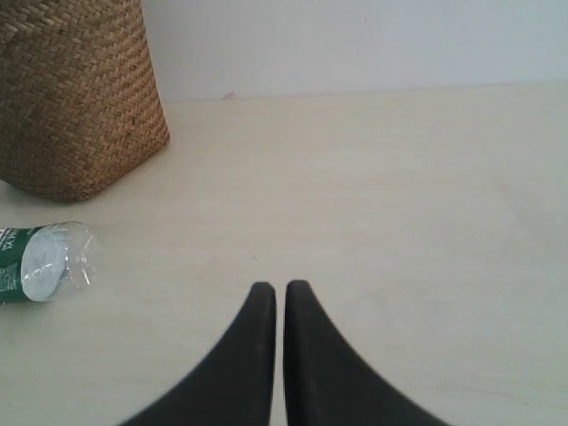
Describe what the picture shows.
A pale, mostly empty surface with a brown woven basket and a green and clear cylindrical object at the left, and the dark gripper fingers at the bottom.
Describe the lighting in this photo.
Bright, soft and even.
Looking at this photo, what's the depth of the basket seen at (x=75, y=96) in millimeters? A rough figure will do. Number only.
449
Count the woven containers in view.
There is one woven container.
